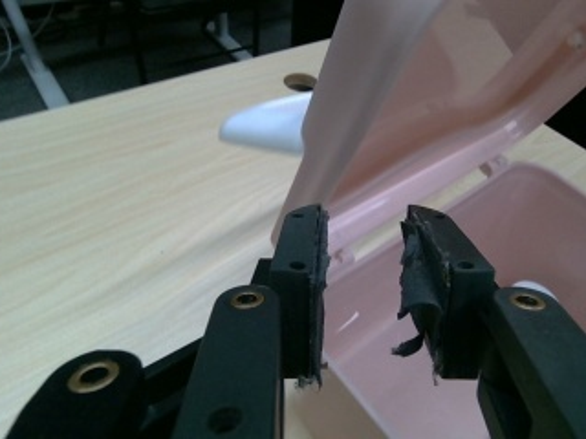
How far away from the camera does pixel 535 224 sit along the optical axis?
11.16 inches

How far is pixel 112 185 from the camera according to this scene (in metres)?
0.399

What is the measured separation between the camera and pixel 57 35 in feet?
5.855

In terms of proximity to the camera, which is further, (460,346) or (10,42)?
(10,42)

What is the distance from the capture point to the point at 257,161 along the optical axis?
17.18 inches

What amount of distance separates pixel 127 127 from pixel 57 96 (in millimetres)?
1248

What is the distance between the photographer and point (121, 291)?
325 millimetres

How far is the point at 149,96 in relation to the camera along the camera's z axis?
0.501 metres

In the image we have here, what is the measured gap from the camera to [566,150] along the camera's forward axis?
49.4 cm

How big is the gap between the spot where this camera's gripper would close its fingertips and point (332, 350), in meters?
0.206

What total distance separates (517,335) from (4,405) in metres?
0.318

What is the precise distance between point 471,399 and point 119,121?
44.4 centimetres

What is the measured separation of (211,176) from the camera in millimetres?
417

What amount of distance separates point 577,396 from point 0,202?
44.3 cm

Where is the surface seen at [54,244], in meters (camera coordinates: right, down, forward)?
(-0.198, 0.021, 0.351)

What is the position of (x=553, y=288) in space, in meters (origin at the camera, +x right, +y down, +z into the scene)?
(0.205, 0.054, 0.292)

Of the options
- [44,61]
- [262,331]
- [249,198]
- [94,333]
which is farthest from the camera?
[44,61]

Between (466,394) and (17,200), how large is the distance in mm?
414

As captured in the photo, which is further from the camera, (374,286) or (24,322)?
(24,322)

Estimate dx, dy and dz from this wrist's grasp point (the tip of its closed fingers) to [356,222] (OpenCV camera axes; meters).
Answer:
(0.013, -0.001, 0.099)

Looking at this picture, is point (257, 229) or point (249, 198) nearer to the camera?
point (257, 229)

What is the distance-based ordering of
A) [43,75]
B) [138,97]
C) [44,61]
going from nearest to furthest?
1. [138,97]
2. [43,75]
3. [44,61]

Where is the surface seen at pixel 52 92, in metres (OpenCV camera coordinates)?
(-0.847, -0.451, 1.487)

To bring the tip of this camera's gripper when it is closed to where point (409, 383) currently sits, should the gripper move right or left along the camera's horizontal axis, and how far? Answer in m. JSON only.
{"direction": "right", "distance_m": 0.066}

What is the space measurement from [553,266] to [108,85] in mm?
1686

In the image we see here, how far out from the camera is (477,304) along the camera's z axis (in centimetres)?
7.2

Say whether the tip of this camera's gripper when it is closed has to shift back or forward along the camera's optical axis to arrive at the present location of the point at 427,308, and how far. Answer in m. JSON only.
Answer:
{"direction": "back", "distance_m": 0.032}
